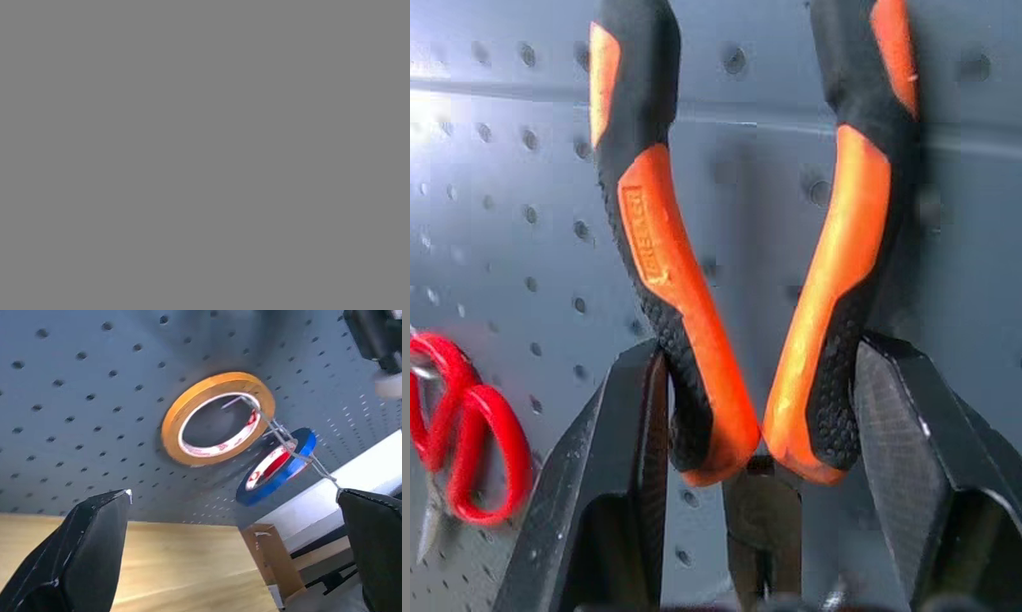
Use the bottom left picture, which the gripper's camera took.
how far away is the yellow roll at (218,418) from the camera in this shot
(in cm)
31.3

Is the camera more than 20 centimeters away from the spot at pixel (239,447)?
yes

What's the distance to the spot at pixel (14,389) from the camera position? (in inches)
7.6

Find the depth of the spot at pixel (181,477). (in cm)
36.5

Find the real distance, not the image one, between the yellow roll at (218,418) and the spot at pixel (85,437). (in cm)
12.8

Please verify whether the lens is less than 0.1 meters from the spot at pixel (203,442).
no

